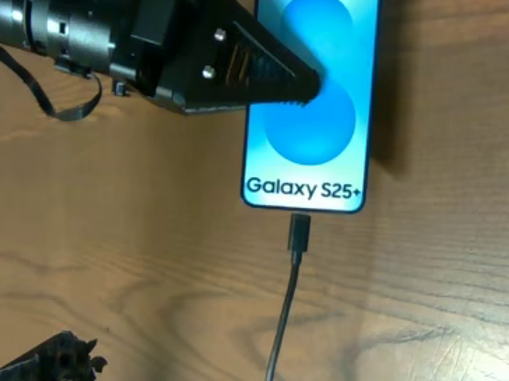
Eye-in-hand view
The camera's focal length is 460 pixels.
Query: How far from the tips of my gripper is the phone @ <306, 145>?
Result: 181 mm
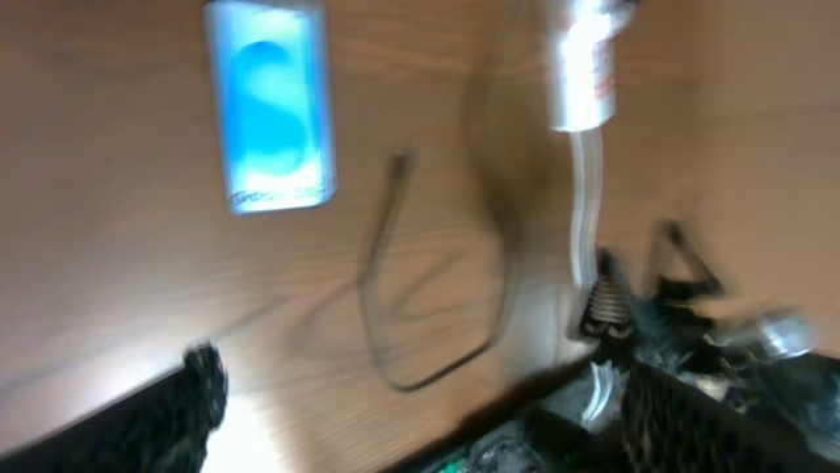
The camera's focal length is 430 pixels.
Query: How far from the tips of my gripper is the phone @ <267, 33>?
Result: 319 mm
